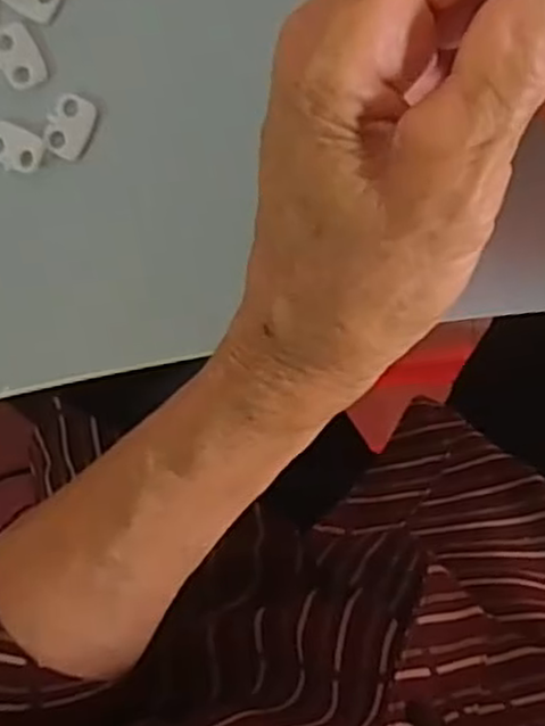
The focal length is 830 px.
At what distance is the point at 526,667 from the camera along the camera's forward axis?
11.70 inches

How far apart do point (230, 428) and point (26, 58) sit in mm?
129

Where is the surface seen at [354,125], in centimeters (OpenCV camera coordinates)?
(1.8, -5.0, 17.9)

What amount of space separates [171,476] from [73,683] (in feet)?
0.284

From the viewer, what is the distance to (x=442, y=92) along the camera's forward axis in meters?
0.172

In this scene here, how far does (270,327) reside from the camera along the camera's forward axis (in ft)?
0.648

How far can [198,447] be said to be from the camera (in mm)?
220

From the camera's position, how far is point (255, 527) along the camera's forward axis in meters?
0.393

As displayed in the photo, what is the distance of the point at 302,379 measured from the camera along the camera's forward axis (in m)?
0.202

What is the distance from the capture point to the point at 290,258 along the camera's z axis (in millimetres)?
189

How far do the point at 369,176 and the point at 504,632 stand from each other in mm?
208

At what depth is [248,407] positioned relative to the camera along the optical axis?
21.0 centimetres

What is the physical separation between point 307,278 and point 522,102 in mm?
58

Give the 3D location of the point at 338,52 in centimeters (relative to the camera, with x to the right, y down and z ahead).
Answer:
(1.4, -6.3, 17.4)

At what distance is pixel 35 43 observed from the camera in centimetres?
25.6

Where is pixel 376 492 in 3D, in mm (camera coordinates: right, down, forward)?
(51, 64, 399)
